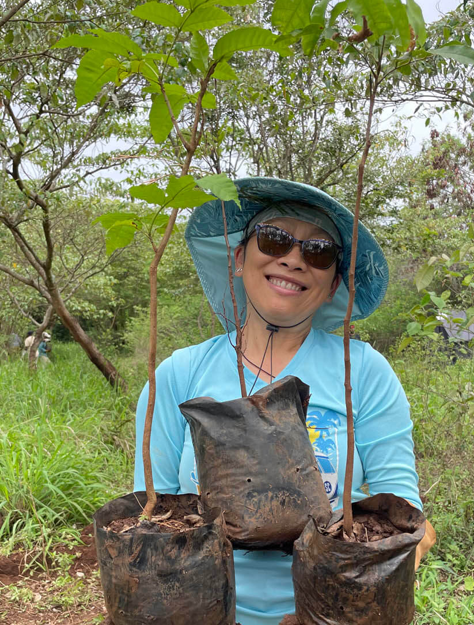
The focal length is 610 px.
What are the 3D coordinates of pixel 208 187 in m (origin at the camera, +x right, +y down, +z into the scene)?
(-0.04, -0.16, 0.80)

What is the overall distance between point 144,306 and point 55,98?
35.1 feet

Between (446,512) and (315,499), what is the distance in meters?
3.32

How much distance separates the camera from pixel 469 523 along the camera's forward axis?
12.5 ft

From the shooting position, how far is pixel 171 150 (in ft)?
11.8

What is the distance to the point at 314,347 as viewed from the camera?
1.48 meters

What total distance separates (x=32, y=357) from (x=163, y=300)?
346 centimetres

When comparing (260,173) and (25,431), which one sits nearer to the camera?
(25,431)

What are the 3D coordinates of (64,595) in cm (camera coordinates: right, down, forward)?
(-99, 163, 342)

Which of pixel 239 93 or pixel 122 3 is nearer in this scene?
pixel 122 3

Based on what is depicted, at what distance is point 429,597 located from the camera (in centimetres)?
311

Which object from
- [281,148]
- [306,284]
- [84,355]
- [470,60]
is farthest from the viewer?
[84,355]

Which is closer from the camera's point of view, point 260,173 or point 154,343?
point 154,343

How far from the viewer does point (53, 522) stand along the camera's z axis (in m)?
4.05

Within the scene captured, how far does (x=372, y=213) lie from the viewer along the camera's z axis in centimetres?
844

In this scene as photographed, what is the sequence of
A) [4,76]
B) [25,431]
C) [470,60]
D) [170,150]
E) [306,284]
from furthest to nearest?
[4,76], [25,431], [170,150], [306,284], [470,60]

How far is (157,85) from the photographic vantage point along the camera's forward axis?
0.96 metres

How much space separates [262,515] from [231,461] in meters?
0.11

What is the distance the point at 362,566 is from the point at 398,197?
834cm

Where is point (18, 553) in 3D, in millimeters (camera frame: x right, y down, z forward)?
(-1378, 1524, 3757)

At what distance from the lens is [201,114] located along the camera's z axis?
0.98 metres

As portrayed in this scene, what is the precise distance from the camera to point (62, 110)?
613cm

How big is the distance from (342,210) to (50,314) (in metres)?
7.93
